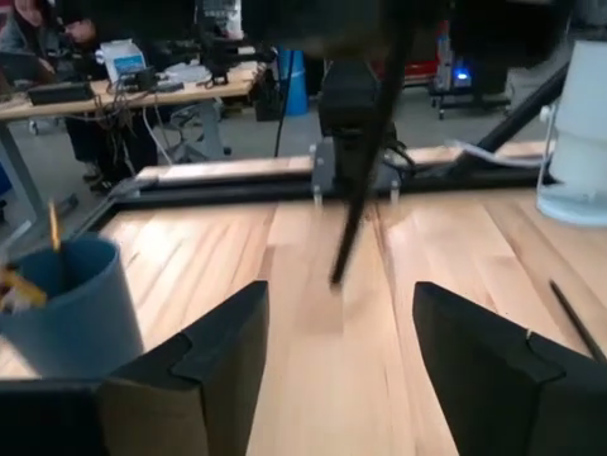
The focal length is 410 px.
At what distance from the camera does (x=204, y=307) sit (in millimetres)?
411

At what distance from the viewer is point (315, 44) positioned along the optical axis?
0.414 ft

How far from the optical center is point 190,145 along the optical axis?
2971 millimetres

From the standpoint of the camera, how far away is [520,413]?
6.1 centimetres

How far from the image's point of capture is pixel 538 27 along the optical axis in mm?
163

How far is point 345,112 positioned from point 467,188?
0.204 m

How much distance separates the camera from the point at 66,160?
345.7 centimetres

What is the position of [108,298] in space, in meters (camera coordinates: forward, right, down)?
(0.264, -0.126, 0.045)

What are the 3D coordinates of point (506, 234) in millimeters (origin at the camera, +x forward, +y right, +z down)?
(466, 233, 8)

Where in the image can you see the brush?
[357,215]

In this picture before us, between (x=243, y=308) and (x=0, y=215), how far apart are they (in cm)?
330.7

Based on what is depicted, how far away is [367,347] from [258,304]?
10.73 inches

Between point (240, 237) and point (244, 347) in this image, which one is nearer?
point (244, 347)

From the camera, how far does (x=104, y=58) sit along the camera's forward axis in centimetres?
204.0

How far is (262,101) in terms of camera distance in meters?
1.923

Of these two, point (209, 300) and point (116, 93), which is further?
point (116, 93)

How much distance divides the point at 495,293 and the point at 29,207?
2.832 metres

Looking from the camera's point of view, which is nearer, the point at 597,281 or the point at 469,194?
the point at 597,281
